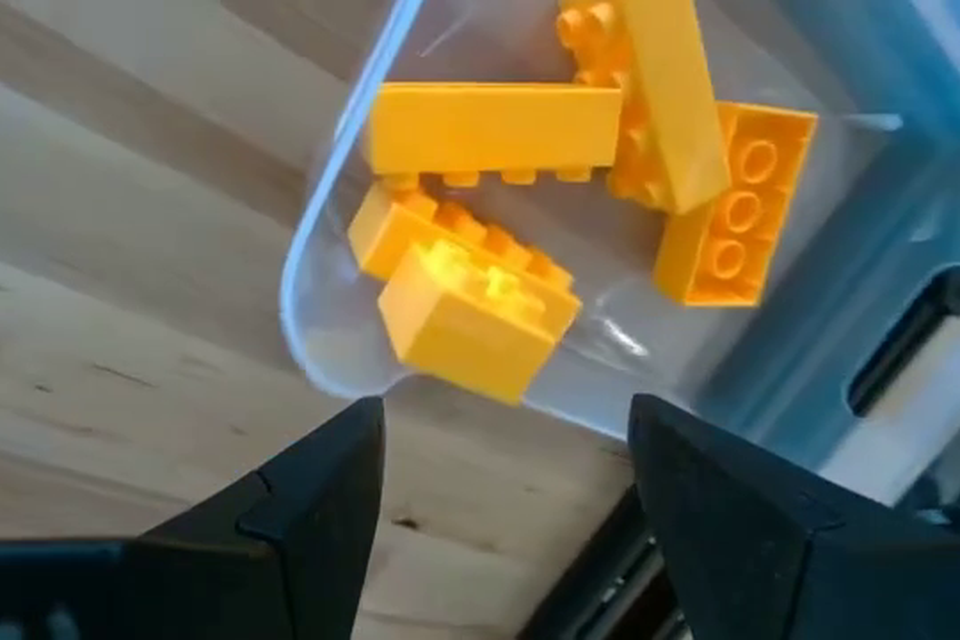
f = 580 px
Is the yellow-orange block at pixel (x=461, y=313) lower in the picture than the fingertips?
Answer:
No.
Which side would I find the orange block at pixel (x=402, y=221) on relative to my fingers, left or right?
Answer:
left
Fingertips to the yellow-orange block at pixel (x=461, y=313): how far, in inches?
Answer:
It's 1.4 inches.
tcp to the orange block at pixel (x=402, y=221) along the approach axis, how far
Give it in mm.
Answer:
Close to 48 millimetres.
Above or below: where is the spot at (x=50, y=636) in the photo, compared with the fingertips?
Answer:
The spot at (x=50, y=636) appears below the fingertips in the photo.
